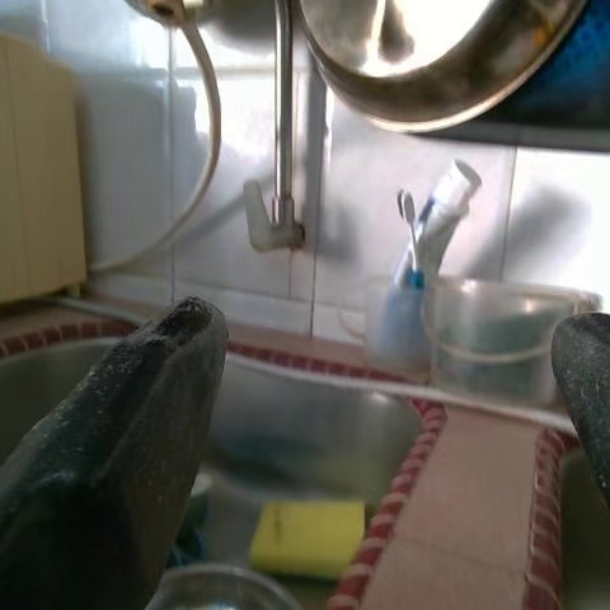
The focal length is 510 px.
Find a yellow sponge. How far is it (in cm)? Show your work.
Location: (303, 539)
Edges: (304, 574), (311, 501)
Size in pixels = sqrt((311 - 304)^2 + (574 - 501)^2) = 73 px
Real size: about 6.6 cm
Depth = focal length * real size / size in pixels = 510 * 6.6 / 73 = 46.1 cm
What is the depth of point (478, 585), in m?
0.223
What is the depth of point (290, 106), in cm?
50.3
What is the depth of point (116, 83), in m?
0.609
